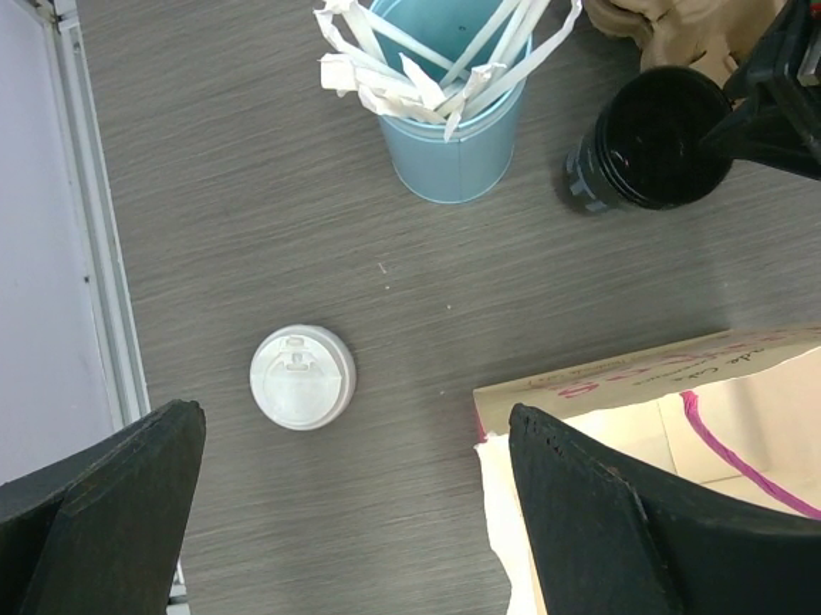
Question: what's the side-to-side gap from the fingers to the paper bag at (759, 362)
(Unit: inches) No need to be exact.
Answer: Right: 6 in.

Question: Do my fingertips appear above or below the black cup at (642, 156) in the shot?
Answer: Below.

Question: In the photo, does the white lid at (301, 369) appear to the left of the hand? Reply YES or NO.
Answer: YES.

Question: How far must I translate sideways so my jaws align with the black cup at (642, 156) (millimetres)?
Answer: Right: 199 mm.

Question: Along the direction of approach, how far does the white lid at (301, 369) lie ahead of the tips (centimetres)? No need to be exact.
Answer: ~20 cm.

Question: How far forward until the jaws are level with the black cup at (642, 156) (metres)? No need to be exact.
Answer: ~0.27 m.

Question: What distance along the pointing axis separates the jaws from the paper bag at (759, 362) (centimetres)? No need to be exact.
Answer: ~4 cm.

